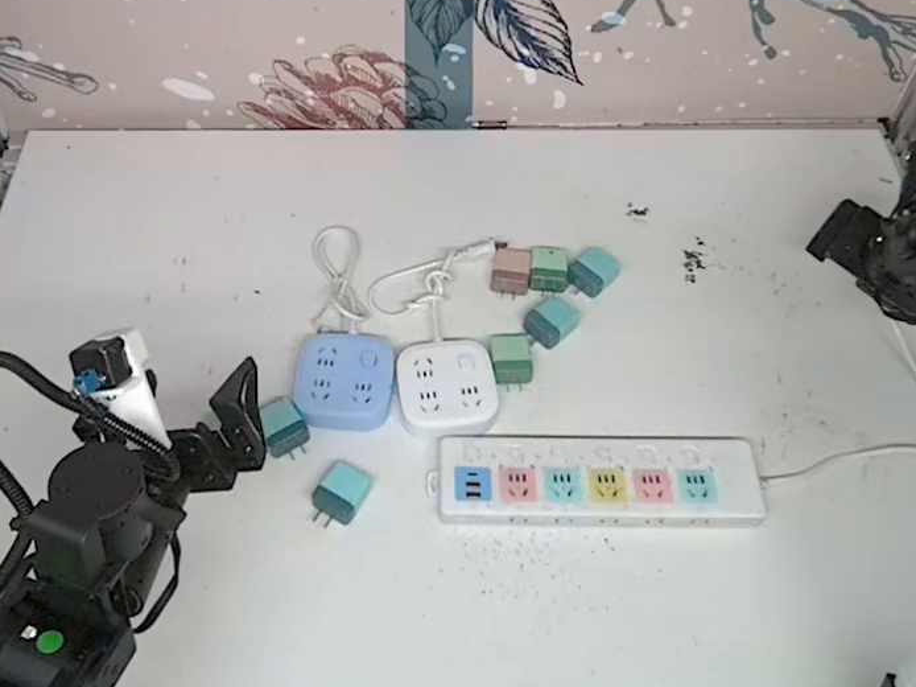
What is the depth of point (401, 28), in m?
1.16
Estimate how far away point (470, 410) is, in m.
0.95
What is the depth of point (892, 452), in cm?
95.4
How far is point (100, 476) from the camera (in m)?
0.59
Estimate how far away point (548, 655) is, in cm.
83.9
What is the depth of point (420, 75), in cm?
122.1
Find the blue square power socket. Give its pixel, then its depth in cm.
(345, 381), 97.0 cm
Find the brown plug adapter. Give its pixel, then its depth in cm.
(511, 267), 107.3 cm
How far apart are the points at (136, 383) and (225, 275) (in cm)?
42.0
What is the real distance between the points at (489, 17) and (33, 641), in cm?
82.8
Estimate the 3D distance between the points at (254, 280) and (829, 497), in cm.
63.2
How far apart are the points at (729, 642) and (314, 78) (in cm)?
77.5
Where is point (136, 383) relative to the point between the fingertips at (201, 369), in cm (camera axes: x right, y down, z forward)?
-2.3, -0.7, -10.9
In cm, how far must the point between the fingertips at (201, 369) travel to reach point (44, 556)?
22.8
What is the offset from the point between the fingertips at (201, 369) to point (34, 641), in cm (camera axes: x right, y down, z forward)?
-5.9, 13.3, -20.7
